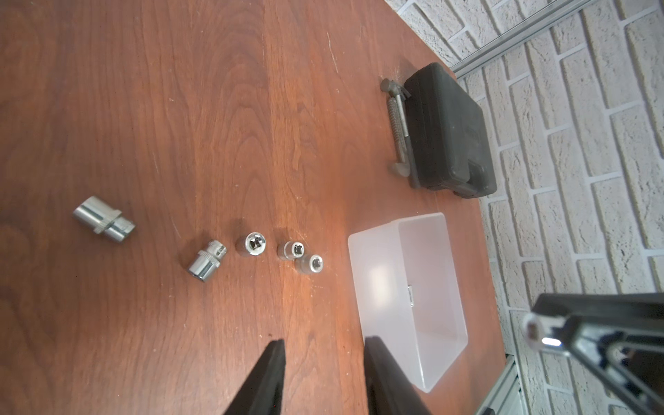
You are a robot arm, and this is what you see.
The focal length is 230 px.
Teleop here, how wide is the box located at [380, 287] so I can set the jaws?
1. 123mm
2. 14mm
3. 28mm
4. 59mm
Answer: 1
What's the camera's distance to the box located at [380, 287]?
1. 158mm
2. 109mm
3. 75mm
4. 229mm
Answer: 4
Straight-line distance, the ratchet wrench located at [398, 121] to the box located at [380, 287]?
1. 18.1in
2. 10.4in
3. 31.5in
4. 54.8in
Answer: 2
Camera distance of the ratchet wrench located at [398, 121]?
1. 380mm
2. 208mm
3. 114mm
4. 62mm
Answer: 1
